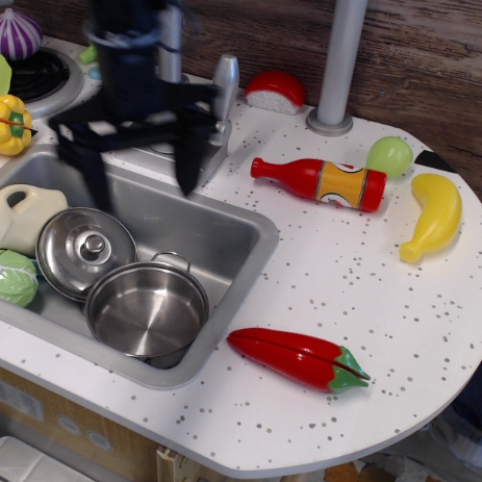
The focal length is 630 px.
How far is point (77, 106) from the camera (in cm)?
36.6
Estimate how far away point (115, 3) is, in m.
0.31
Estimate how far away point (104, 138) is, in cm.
37.3
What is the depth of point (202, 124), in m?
0.37
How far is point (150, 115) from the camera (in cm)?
35.9
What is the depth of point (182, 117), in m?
0.38
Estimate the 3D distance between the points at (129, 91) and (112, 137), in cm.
3.6
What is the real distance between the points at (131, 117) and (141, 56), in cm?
3.5
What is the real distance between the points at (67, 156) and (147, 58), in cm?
7.7
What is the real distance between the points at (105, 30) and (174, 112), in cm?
7.7
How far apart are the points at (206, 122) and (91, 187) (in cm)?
8.0
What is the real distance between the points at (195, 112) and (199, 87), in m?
0.01
